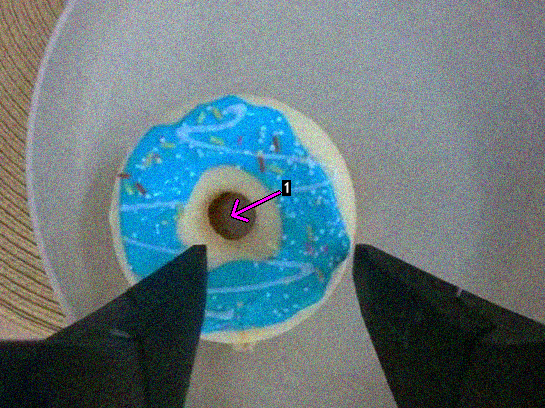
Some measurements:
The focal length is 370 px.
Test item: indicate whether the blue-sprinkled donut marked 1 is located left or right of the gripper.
Left
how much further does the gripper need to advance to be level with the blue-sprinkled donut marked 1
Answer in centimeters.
~2.1 centimeters
